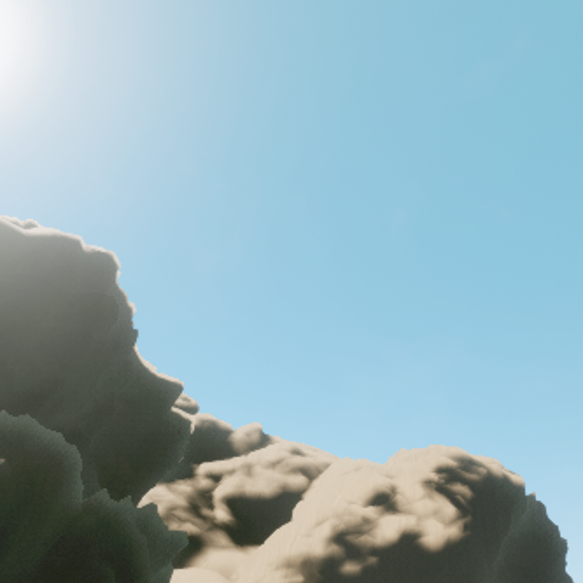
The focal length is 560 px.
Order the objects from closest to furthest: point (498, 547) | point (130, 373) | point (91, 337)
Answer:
point (91, 337) → point (130, 373) → point (498, 547)

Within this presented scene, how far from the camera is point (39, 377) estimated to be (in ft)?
113

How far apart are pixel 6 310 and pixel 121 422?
60.6 feet

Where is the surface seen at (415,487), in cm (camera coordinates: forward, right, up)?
(8259, 1620, -2717)

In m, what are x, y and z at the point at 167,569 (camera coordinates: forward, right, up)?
(29.76, -6.88, -15.02)

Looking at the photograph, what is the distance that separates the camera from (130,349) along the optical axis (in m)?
45.2

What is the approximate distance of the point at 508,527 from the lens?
85.4 m

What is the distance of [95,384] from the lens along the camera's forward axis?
39569 mm

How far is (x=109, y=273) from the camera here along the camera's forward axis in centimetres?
4286

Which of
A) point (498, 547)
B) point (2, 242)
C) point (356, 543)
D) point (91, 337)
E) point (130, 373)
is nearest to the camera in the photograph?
point (2, 242)

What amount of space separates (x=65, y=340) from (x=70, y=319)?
4.93 feet

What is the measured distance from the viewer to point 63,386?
118 feet

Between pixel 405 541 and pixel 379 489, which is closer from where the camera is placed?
pixel 405 541

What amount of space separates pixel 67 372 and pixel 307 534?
174 ft

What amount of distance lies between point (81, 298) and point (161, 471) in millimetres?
22622

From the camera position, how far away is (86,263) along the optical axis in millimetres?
40524

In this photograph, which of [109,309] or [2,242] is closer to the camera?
[2,242]

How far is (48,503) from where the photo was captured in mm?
15010

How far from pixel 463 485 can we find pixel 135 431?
53.9m

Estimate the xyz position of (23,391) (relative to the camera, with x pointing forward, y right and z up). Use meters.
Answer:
(33.25, -17.09, -6.41)

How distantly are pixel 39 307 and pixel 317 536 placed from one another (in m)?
56.9

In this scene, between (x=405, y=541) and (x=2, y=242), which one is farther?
(x=405, y=541)

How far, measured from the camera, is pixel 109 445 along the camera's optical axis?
148 ft
